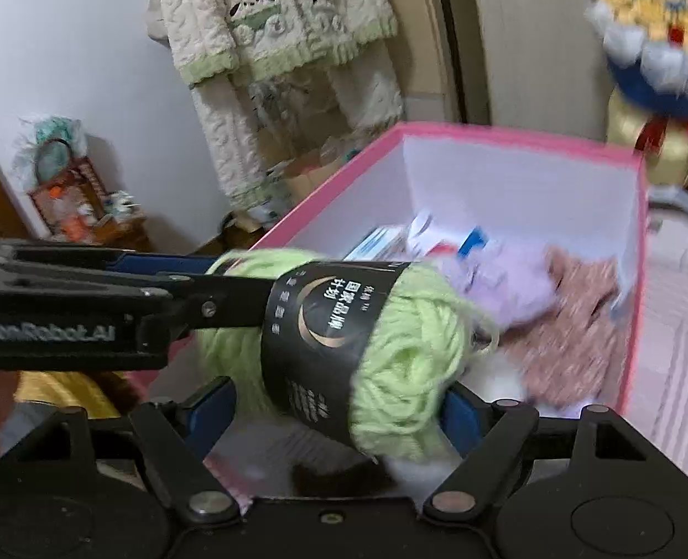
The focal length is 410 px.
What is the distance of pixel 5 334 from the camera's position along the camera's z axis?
0.07 m

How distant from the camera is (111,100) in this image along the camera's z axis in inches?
43.75

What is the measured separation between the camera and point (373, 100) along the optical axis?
1097 mm

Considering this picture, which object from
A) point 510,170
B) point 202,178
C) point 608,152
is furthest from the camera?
point 202,178

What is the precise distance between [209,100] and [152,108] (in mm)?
574

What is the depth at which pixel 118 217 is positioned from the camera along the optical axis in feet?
3.25

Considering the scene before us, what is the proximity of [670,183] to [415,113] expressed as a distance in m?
0.78

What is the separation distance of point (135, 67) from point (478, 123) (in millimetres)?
1107

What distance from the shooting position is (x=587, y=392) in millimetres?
195

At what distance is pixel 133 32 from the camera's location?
1.06 meters

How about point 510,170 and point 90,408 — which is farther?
point 90,408

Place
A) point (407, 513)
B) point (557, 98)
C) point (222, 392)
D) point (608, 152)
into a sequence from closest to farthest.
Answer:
point (407, 513)
point (222, 392)
point (608, 152)
point (557, 98)

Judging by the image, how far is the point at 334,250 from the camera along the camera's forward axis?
0.30m

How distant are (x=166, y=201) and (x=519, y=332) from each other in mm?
1438

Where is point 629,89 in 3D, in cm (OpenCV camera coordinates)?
(44.8, -30.0, 48.0)

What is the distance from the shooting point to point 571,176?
262 mm

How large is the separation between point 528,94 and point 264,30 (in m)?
0.60

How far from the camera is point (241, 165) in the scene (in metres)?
0.93

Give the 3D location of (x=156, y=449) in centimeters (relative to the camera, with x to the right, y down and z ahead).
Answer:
(-3.5, 3.2, 6.8)

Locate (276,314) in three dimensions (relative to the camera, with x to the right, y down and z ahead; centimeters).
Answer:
(-2.2, 1.1, 13.2)

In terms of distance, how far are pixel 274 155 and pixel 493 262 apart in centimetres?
130.7

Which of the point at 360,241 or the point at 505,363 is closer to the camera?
the point at 505,363

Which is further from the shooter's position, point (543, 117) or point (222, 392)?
point (543, 117)
